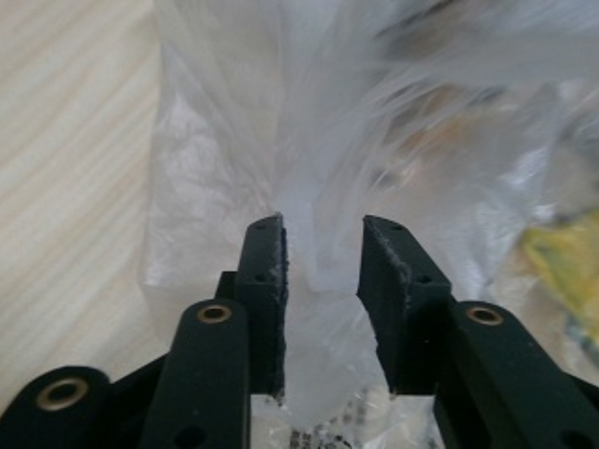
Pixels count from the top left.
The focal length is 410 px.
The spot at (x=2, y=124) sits 7.5 in from the camera.
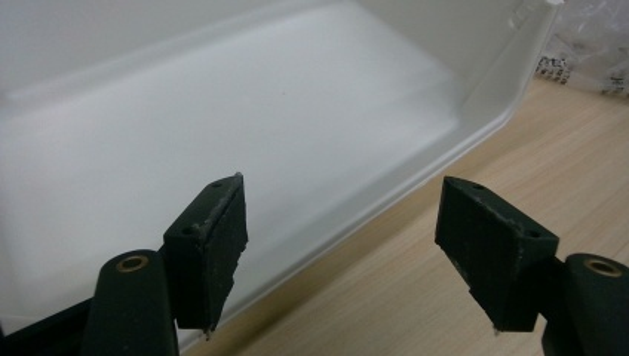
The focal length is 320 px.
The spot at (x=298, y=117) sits 8.2 in from the camera.
